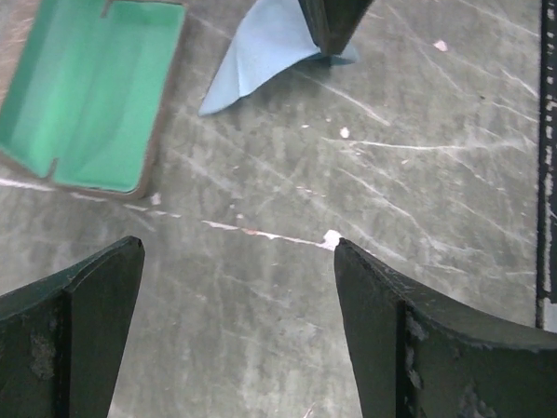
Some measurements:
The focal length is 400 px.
> Is the light blue cloth at pixel column 252, row 66 within a radius of 10 cm around the gripper fingertips? (yes/no)
no
